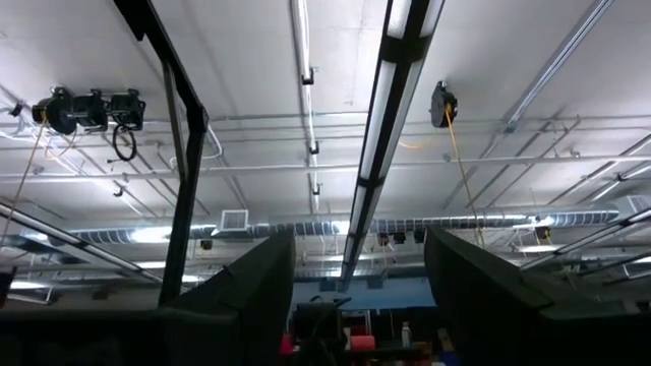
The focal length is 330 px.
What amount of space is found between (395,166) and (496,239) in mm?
2720

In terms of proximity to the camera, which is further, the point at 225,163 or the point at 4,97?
the point at 225,163

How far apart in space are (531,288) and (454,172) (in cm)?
393.5

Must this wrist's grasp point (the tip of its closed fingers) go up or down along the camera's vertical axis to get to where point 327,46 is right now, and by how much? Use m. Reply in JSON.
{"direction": "up", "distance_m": 0.940}

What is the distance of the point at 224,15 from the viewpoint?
6.399ft

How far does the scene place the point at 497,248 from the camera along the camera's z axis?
5.156 m

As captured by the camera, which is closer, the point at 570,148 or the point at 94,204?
the point at 570,148

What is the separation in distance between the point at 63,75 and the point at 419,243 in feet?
15.224

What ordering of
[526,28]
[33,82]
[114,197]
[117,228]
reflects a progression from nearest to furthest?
1. [526,28]
2. [33,82]
3. [114,197]
4. [117,228]

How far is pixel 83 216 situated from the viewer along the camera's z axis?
161.50 inches

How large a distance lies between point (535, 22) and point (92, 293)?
6618 millimetres

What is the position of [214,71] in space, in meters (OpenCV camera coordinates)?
(-0.802, -0.811, 2.342)

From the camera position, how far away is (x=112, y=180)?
343.0 centimetres

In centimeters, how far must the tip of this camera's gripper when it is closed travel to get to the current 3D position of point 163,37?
74.5

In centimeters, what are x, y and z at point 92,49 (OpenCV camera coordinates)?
(-153.3, -88.9, 213.0)

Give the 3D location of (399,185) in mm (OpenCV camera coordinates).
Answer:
(878, 4, 3980)

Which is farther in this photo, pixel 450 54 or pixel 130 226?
pixel 130 226

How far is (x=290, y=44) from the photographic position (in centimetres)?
214.9

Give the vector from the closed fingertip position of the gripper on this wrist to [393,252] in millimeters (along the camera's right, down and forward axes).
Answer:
(1021, 1025, 4988)

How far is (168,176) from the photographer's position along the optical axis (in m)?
3.395

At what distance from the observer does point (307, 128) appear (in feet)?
9.689

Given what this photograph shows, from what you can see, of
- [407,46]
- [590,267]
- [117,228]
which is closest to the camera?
[407,46]

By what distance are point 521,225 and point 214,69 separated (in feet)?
13.794

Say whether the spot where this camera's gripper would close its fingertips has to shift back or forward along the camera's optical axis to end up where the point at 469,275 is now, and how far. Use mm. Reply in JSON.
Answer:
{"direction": "back", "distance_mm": 33}

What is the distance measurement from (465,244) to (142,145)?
3.511 m

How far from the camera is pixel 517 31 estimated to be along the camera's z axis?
83.21 inches

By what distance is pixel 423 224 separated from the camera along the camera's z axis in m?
4.496
